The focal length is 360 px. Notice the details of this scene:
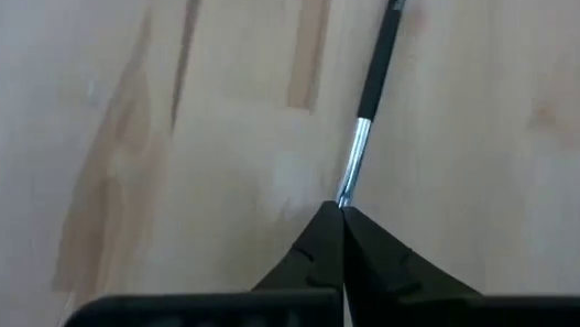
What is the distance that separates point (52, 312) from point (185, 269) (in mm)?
34

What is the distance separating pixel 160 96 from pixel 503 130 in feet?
0.408

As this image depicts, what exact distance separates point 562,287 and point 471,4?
115mm

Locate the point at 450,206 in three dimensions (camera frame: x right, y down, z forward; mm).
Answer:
(57, 15, 122)

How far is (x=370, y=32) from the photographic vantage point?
0.129m

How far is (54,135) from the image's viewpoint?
0.342 feet

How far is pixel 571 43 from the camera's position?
14.7 centimetres

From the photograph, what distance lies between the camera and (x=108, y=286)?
100 mm

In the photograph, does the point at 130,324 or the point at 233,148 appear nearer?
the point at 130,324

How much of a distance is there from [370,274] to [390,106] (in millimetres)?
72

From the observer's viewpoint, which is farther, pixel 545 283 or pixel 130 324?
pixel 545 283

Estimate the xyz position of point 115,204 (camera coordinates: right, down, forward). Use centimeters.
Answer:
(-4.9, 1.2, 10.4)

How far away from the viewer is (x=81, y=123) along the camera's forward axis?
106mm

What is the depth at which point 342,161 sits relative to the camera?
118 millimetres

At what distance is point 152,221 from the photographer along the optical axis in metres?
0.105

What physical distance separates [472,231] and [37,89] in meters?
0.145

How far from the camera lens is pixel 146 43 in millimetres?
114

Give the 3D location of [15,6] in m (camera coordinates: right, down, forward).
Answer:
(-0.082, -0.047, 0.110)

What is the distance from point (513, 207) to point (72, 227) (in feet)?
0.475

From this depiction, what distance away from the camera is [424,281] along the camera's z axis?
0.202ft
